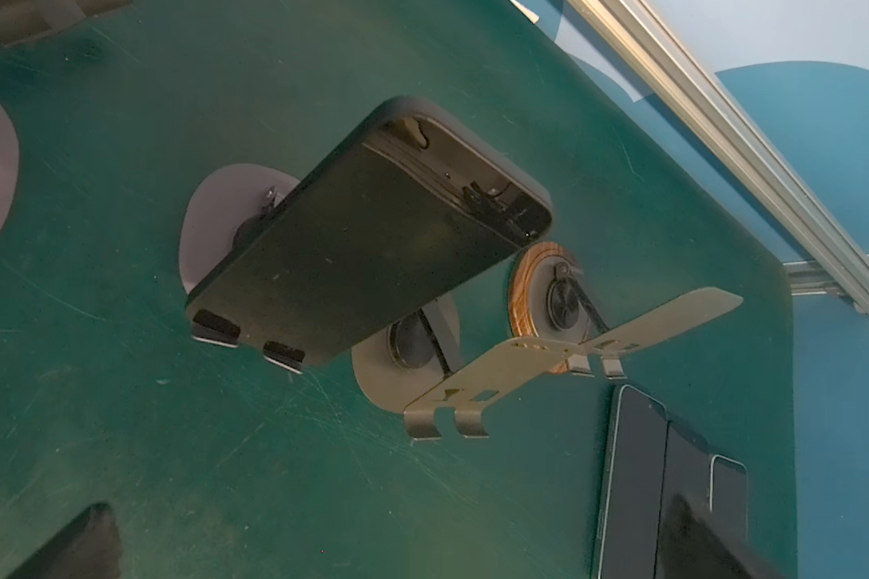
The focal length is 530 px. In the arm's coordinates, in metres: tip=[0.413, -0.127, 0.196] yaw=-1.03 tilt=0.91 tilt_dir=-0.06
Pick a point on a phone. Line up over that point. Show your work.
Phone: at (364, 233)
Spot straight below the gripper: (136, 428)
Error right in the picture ≈ 0.034 m
Error up in the picture ≈ 0.063 m
Picture right, in the arm's axes = (cos(yaw), sin(yaw)) = (cos(-1.03), sin(-1.03)) = (0.515, -0.857)
Picture up, in the arm's axes = (-sin(yaw), cos(yaw)) = (0.857, 0.515)
Move = error right * picture right + error up * picture up = 0.034 * (0.515, -0.857) + 0.063 * (0.857, 0.515) = (0.072, 0.003) m
New position = tip + move = (0.413, -0.127) + (0.072, 0.003) = (0.485, -0.124) m
Length of the move = sqrt(0.072^2 + 0.003^2) = 0.072 m
Already lined up (within 0.02 m)? 0.072 >= 0.02, so no
